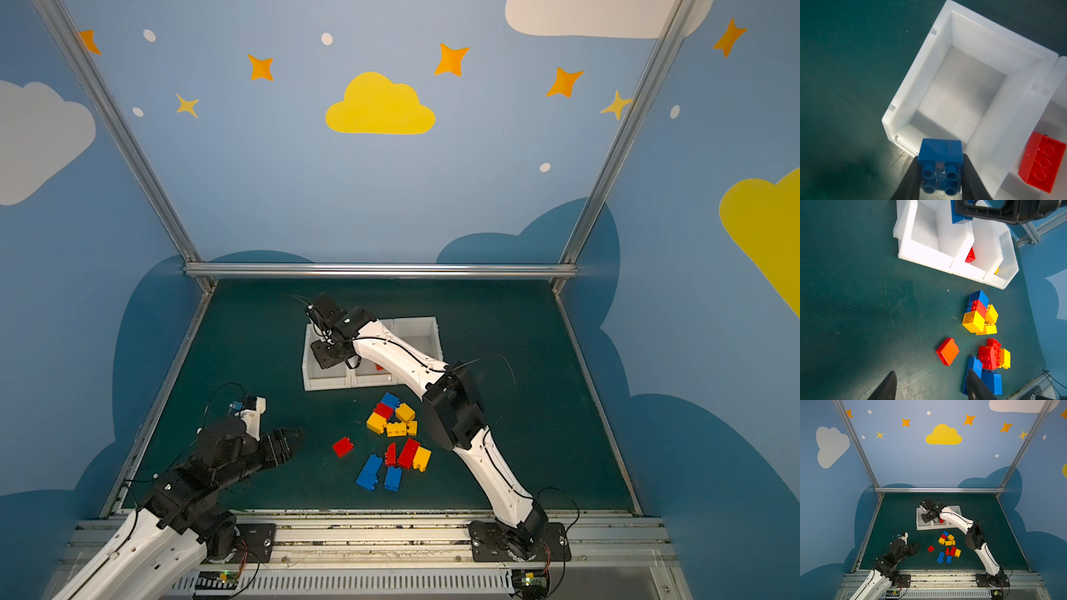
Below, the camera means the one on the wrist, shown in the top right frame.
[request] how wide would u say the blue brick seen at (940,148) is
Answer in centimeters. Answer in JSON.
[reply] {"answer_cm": 2.9}
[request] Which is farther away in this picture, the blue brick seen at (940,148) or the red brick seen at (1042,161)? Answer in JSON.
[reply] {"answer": "red brick"}
